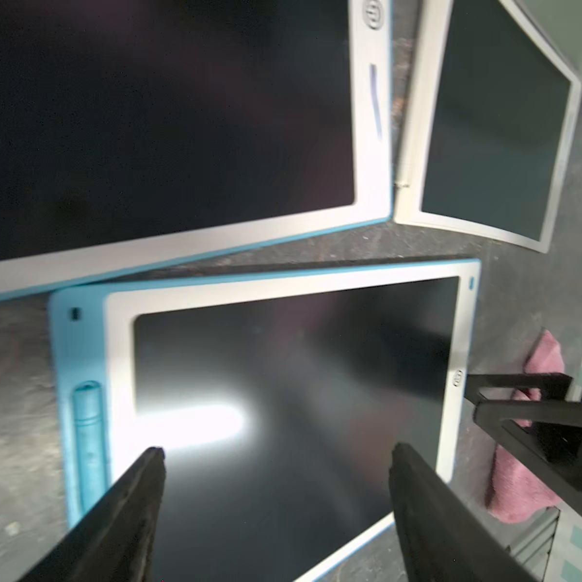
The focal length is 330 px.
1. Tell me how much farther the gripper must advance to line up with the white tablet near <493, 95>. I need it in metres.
approx. 0.208 m
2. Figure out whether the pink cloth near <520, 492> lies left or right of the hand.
right
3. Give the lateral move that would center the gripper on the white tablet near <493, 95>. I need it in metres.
0.160 m to the right
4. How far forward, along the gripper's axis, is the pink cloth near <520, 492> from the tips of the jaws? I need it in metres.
approx. 0.145 m
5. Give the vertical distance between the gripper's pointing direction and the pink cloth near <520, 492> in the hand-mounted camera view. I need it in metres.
0.240 m down
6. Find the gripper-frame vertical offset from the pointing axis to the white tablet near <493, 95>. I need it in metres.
0.096 m up
